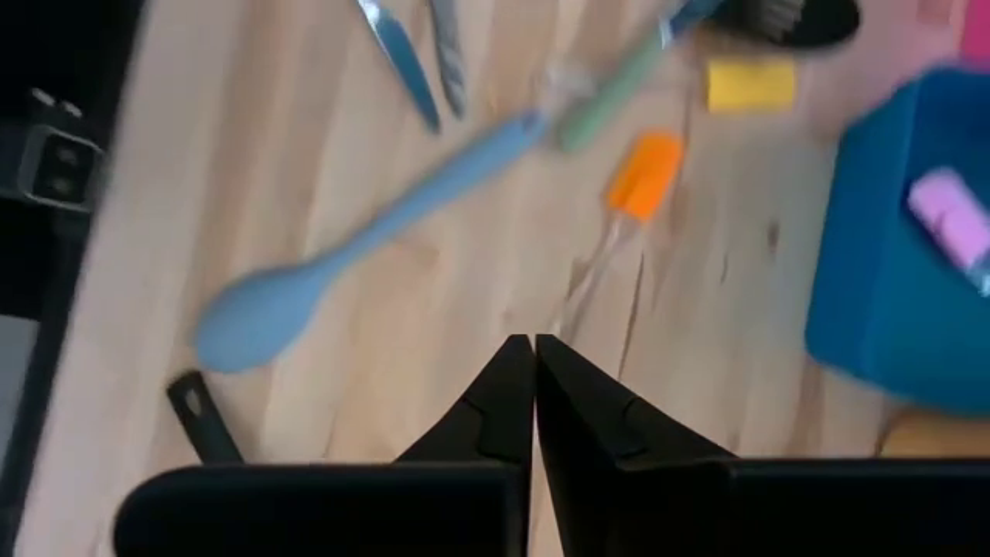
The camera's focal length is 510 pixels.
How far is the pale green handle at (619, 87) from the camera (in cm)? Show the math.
True size ≈ 10.1 cm
Edge pixels: (561, 146), (665, 42)
Size in pixels = √((665 − 561)² + (146 − 42)²) = 147 px
Depth = focal length × true size / size in pixels = 510 × 10.1 / 147 = 35.0 cm
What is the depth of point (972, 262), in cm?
32.1
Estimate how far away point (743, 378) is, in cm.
33.0
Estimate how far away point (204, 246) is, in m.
0.33
